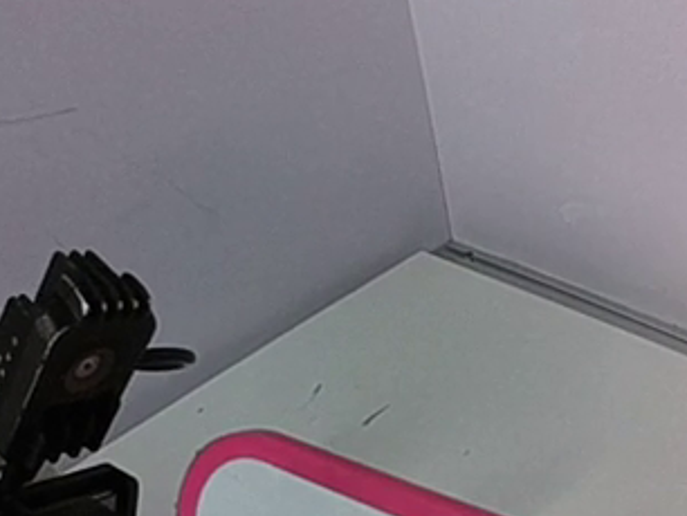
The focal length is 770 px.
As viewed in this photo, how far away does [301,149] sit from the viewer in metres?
0.670

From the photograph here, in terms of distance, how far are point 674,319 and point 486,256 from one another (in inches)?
8.23

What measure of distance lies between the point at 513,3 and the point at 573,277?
24.8cm

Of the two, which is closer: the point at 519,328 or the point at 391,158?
the point at 519,328

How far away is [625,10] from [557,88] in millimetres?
101

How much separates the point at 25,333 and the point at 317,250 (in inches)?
21.14

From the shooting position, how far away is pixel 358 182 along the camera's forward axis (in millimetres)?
714

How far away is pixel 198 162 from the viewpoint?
61.6 centimetres

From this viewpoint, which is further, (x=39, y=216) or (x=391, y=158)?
(x=391, y=158)

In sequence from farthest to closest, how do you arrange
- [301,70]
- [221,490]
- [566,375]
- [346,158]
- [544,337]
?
[346,158]
[301,70]
[544,337]
[566,375]
[221,490]

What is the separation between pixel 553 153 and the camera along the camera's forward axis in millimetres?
631

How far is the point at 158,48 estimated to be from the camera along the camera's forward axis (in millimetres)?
569

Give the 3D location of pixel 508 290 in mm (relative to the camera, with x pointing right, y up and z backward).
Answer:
(142, -27, -658)

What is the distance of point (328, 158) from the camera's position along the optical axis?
2.256ft

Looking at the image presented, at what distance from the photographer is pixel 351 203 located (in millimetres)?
715

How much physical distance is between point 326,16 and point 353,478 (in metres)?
0.569

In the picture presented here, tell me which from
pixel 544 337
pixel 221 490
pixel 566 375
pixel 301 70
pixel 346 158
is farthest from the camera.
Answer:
pixel 346 158

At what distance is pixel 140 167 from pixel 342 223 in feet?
0.674

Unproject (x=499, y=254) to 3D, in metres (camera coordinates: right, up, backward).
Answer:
(0.152, 0.005, -0.746)

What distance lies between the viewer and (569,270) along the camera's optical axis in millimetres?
672

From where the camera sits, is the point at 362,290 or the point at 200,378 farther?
the point at 362,290

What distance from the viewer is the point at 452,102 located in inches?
27.92

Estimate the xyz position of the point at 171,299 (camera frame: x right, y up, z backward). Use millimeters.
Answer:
(-142, -33, -630)
